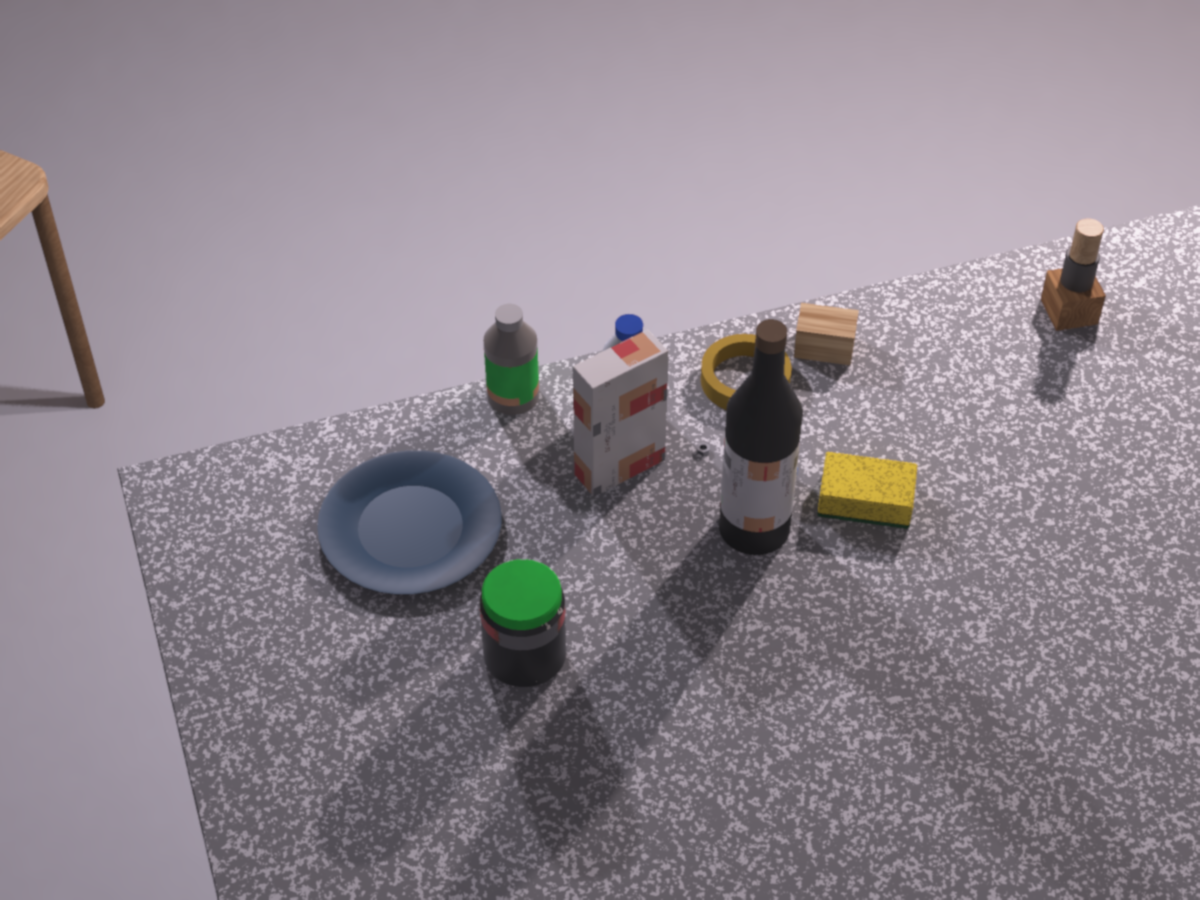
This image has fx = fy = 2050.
Of the sponge near (867, 490) and the spot at (869, 79), the one in front from the camera's view is the sponge near (867, 490).
The estimated depth of the spot at (1198, 778) from the camera is 198 cm.
In this image, the spot at (201, 234) is behind the box near (620, 412) by roughly 127 cm.
The spot at (598, 48) is at a depth of 372 cm.
In this image, the depth of the spot at (1009, 566) is roughly 214 cm.
Relative to the camera, the jar near (523, 623) sits at a depth of 196 cm.
Seen from the camera, the block near (825, 333) lies at a depth of 230 cm.
